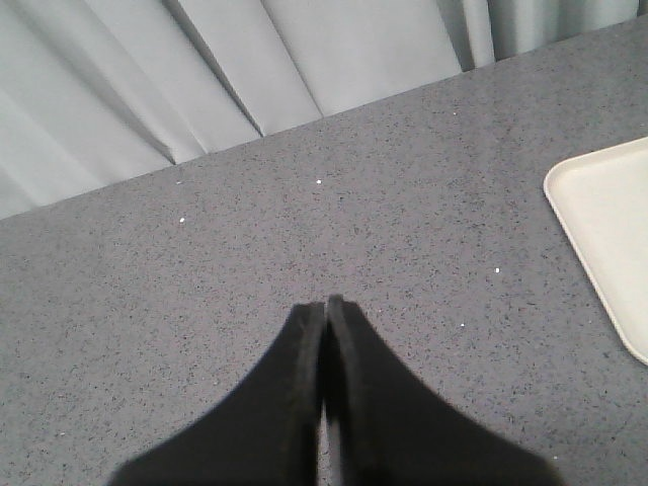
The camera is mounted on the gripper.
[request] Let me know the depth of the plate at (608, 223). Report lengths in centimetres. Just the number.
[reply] 44.3
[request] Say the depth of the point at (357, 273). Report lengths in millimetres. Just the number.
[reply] 500
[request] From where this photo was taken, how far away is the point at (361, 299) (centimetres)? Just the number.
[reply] 48.0
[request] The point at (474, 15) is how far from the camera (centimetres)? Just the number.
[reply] 59.9
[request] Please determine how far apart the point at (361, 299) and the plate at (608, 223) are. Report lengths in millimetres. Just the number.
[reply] 230
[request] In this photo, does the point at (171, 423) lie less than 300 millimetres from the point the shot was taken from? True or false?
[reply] False
